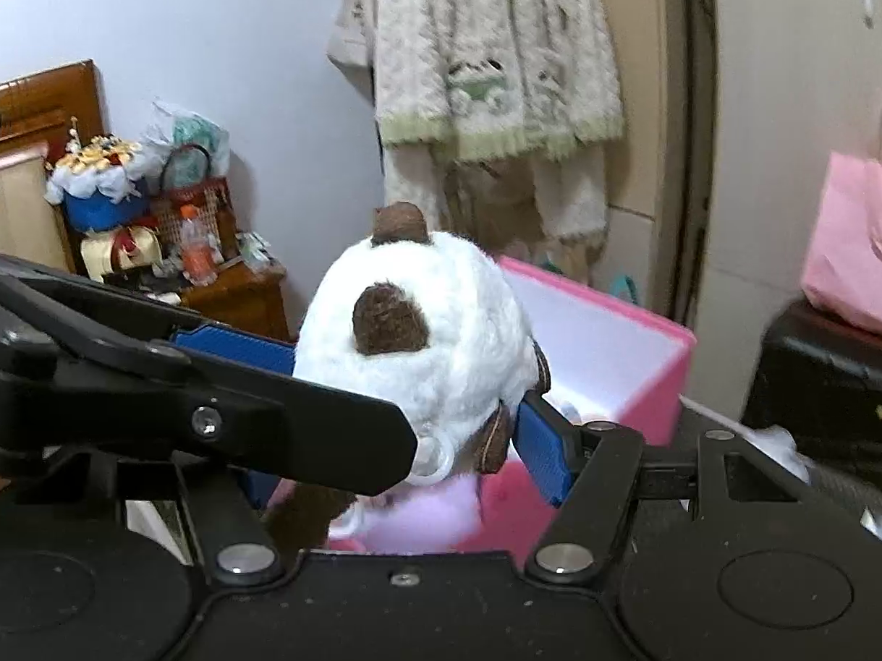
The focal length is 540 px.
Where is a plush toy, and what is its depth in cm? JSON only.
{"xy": [413, 320], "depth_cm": 12.3}
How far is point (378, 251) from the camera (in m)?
0.132
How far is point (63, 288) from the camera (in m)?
0.144
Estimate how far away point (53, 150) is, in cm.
106.2
